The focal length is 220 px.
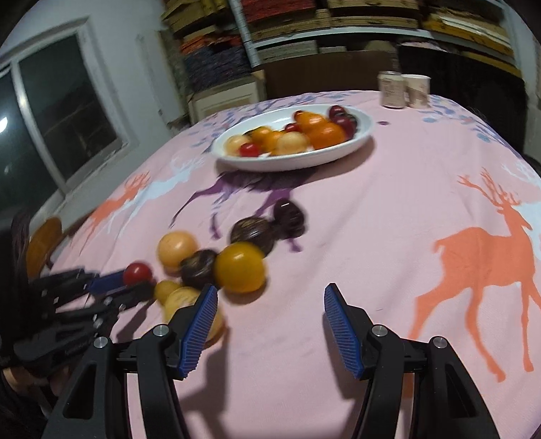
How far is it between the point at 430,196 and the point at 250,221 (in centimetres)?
18.2

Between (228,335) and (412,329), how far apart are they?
0.12 metres

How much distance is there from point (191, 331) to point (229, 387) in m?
0.07

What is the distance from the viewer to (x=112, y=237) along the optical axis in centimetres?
28.2

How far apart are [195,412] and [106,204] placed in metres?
0.43

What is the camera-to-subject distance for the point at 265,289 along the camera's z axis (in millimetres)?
159

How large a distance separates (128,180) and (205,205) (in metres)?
0.30

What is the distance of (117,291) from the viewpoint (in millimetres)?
142

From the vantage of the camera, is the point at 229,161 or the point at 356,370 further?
the point at 229,161

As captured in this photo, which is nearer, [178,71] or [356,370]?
[356,370]

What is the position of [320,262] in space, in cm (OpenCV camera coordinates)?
(3.9, 3.3, 16.4)

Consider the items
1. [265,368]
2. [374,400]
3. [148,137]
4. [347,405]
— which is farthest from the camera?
[148,137]

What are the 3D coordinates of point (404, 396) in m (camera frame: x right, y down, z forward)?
(0.074, 0.096, 0.072)

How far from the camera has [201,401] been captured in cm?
9.9

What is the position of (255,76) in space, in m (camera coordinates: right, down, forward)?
(-0.102, -0.953, 1.227)

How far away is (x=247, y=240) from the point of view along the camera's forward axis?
17.6 centimetres

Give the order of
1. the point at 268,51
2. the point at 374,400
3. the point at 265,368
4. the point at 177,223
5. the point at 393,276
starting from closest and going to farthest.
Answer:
the point at 374,400, the point at 265,368, the point at 393,276, the point at 177,223, the point at 268,51

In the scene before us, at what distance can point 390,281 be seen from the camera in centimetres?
13.2

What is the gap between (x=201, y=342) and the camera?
84 millimetres

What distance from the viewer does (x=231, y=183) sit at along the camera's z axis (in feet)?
0.96

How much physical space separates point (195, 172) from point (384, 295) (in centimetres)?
34.0

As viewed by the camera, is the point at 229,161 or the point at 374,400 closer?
the point at 374,400

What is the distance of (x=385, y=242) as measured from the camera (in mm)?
159
